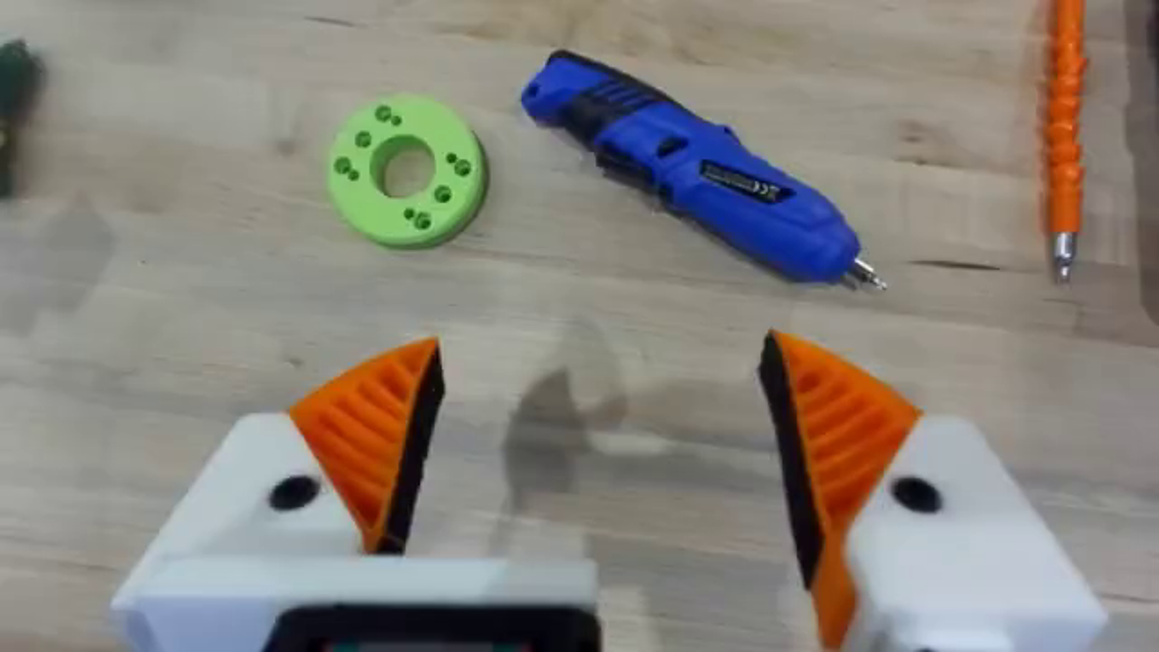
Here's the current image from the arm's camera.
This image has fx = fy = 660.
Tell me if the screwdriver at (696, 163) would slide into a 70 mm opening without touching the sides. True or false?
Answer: true
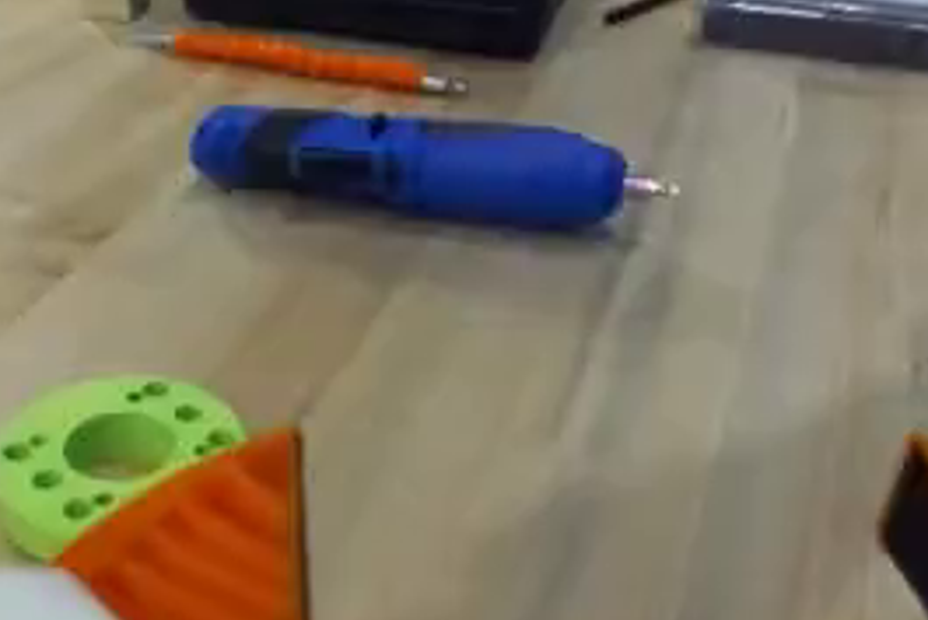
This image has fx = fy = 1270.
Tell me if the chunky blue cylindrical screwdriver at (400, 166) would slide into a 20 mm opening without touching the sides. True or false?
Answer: false
